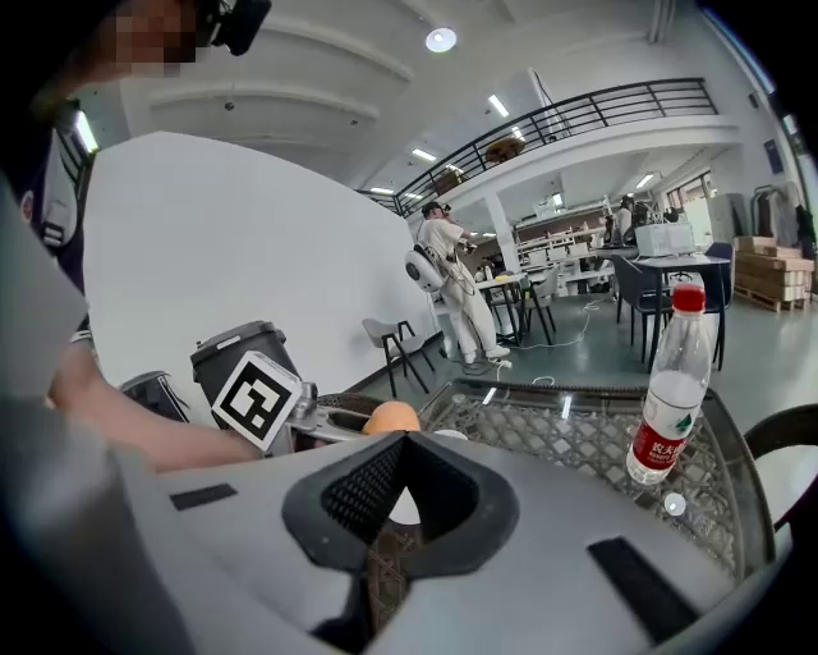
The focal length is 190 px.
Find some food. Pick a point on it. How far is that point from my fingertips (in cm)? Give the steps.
Where the fingertips would meet: at (396, 423), depth ≈ 10.7 cm
Food: at (393, 417), depth ≈ 19.9 cm
Ahead = object depth − fingertip depth = 19.9 − 10.7 = 9.2 cm
Right of the fingertips ≈ -1.0 cm
Down from the fingertips ≈ 3.8 cm
Total distance = √(ahead² + right² + down²) = √(9.2² + (-1.0)² + 3.8²) = 10.0 cm
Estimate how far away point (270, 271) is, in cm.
140.4
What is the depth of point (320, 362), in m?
1.700
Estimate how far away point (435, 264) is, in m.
1.552
